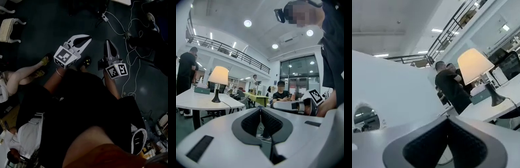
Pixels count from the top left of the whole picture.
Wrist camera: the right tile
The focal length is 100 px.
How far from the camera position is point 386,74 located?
7.530 ft

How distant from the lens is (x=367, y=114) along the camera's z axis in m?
1.805

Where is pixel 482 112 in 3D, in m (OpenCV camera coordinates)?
(0.272, 0.179, 0.582)

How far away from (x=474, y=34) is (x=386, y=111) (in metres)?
3.505

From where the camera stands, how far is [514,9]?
254.9 centimetres

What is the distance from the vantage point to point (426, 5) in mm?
4136

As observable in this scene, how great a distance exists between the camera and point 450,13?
495.7 cm

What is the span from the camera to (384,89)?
214.1 cm

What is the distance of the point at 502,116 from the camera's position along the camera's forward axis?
3.319 feet

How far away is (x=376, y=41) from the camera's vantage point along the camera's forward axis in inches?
214.11

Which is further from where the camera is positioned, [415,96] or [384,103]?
[415,96]

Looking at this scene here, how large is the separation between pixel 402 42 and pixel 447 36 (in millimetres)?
3299

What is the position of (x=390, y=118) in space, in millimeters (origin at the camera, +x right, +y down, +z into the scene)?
(-873, 675, 1934)

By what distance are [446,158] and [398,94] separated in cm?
155.3

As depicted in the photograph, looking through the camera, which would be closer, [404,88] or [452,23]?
[404,88]

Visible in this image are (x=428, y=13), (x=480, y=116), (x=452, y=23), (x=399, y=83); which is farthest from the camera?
(x=428, y=13)

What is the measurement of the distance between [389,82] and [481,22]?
10.725 ft
